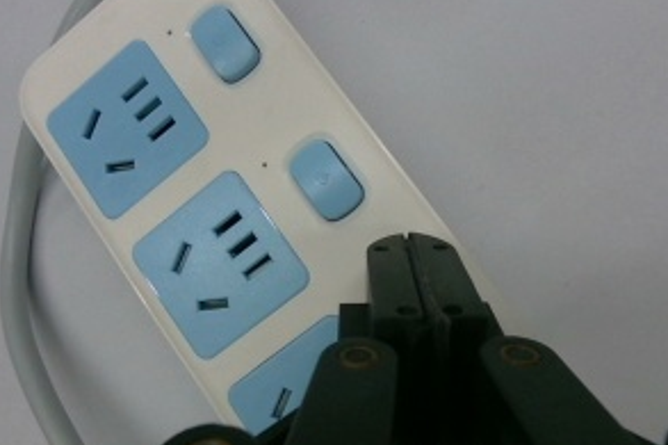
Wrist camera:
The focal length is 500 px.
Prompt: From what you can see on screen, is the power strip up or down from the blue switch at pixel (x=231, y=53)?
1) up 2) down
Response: 2)

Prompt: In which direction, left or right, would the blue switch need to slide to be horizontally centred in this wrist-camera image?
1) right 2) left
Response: 1)

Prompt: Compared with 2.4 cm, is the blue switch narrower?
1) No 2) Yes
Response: 2)

